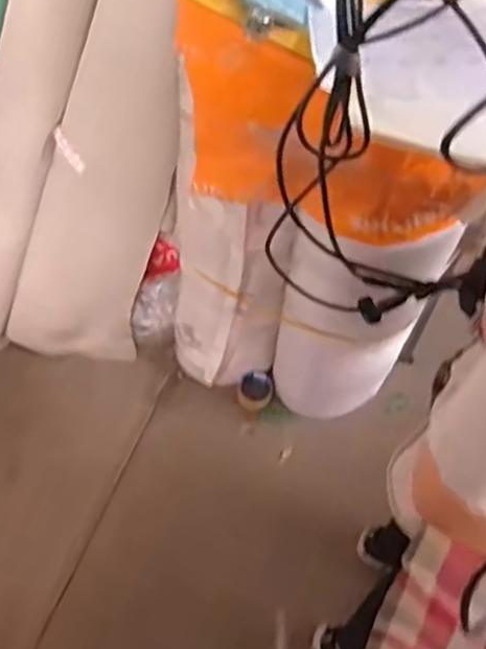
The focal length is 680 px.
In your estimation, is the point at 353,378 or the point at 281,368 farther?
the point at 281,368

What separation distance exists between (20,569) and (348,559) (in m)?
0.740

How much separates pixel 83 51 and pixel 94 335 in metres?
0.723

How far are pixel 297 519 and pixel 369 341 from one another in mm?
464

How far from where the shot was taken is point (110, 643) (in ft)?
4.470

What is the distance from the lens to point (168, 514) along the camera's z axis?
1502 millimetres

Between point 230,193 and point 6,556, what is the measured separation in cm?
103.7

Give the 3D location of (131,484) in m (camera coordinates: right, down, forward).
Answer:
(-0.248, 0.348, 1.514)

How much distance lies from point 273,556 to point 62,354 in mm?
682

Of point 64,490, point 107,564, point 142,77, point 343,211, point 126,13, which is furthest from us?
point 64,490

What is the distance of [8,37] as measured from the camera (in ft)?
3.703

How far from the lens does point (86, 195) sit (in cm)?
136.5

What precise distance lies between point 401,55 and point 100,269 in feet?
3.013

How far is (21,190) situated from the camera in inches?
52.48

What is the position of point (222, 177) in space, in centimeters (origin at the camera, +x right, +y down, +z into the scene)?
(-3.4, -23.4, 106.2)

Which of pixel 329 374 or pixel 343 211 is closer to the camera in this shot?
pixel 343 211

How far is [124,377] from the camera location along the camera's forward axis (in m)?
1.687

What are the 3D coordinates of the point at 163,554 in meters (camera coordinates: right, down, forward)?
(-0.167, 0.474, 1.440)

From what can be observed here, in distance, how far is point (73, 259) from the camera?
1.500m

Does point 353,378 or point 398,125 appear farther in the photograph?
point 353,378

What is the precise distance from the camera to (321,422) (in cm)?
156.6

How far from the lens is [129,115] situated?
1.265m

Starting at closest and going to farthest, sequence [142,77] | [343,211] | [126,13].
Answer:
[343,211], [126,13], [142,77]
